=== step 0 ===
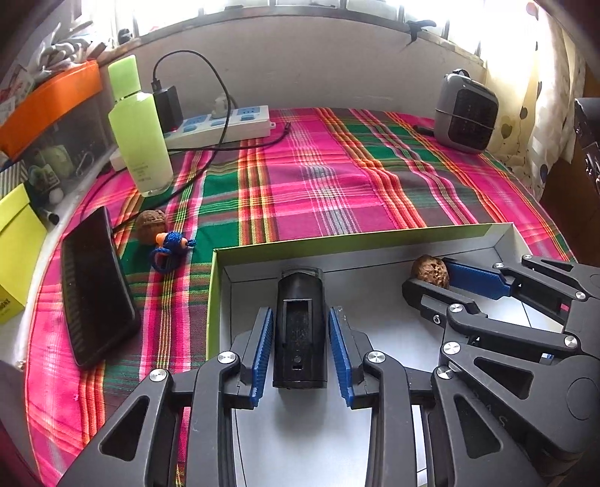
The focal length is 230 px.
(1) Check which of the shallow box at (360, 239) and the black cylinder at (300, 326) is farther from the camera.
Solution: the shallow box
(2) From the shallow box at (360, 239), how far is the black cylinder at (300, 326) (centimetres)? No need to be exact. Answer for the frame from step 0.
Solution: about 6 cm
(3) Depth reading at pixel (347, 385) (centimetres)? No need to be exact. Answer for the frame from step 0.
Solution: about 7 cm
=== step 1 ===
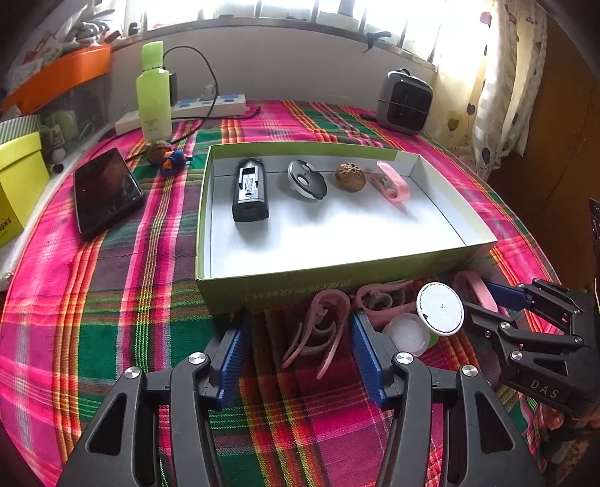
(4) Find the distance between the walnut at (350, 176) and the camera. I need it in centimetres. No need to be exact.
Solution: about 20 cm
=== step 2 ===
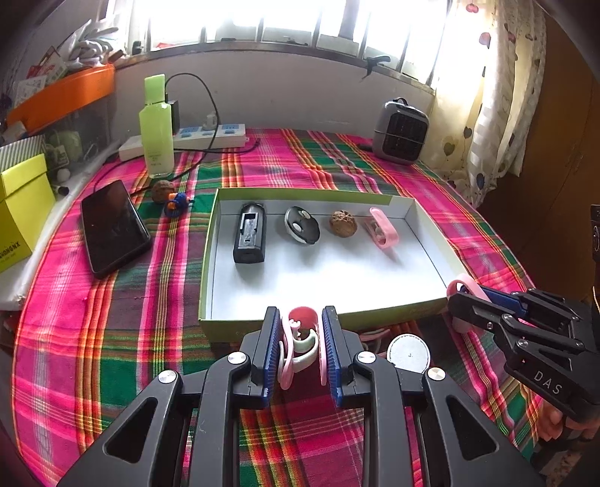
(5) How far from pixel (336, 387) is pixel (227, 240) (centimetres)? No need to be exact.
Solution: about 18 cm
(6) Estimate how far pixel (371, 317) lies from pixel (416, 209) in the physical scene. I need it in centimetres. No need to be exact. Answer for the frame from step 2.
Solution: about 18 cm
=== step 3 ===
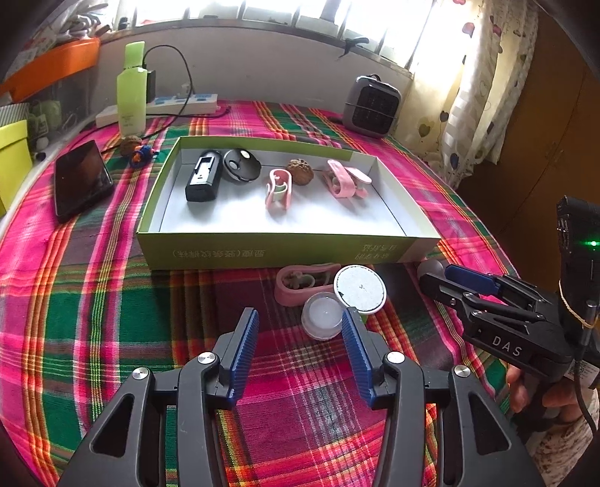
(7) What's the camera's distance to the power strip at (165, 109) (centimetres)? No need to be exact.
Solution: about 30 cm
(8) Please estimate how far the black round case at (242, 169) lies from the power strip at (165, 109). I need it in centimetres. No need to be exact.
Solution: about 27 cm
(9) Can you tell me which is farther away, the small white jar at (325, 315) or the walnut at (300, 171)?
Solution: the walnut
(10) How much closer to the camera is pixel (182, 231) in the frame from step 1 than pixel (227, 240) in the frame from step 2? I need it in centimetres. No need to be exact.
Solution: 6 cm
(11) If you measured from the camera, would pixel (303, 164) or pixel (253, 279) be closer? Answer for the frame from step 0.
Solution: pixel (253, 279)
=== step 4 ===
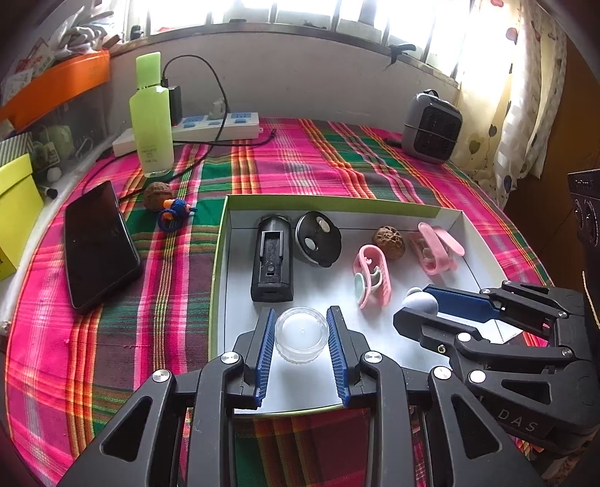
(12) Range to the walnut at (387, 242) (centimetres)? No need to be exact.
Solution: about 17 cm
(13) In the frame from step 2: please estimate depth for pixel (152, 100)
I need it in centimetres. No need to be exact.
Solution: about 21 cm
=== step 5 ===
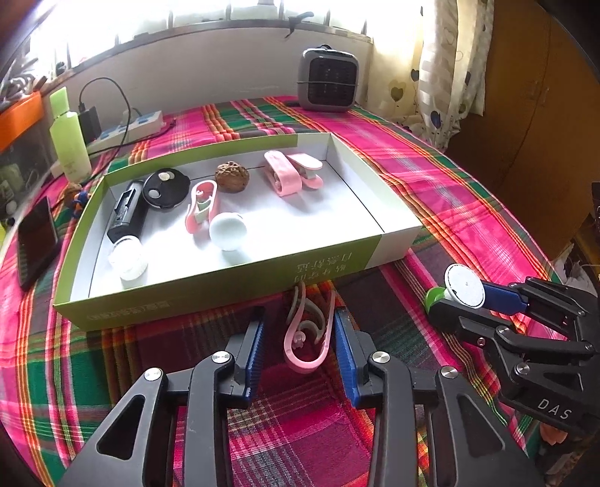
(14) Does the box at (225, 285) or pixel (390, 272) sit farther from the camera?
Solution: pixel (390, 272)
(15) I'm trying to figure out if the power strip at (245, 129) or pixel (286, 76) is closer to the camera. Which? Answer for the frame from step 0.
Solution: the power strip at (245, 129)
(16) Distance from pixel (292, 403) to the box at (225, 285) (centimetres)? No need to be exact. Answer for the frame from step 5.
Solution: about 7 cm
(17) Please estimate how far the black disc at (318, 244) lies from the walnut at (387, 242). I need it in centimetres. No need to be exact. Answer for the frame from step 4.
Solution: about 6 cm
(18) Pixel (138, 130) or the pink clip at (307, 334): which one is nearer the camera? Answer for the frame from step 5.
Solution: the pink clip at (307, 334)
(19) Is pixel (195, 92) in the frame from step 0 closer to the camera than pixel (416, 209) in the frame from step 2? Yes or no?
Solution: no
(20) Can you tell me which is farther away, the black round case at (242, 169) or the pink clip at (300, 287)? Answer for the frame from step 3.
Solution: the black round case
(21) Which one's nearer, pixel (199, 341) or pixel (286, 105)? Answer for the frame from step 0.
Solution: pixel (199, 341)
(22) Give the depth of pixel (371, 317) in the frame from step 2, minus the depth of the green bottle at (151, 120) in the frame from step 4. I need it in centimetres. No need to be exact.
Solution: -3 cm
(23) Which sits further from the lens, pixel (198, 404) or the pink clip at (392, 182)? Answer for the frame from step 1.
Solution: the pink clip at (392, 182)
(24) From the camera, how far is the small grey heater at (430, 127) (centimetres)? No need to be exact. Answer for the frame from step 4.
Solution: about 32 cm
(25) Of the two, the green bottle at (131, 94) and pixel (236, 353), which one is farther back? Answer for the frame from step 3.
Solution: the green bottle at (131, 94)
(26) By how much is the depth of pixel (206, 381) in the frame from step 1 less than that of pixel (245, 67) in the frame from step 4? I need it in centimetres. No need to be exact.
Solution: 30 cm
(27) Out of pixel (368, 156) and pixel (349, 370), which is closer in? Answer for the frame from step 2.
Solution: pixel (349, 370)
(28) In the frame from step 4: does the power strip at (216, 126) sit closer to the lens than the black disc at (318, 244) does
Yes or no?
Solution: no
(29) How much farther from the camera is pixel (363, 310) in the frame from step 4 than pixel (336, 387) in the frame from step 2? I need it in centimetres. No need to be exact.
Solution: 9 cm
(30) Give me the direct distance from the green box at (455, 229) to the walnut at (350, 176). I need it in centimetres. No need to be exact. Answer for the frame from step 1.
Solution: about 13 cm
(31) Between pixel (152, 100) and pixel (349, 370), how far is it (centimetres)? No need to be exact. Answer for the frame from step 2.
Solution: about 35 cm
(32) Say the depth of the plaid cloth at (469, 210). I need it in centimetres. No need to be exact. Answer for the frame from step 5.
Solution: about 22 cm
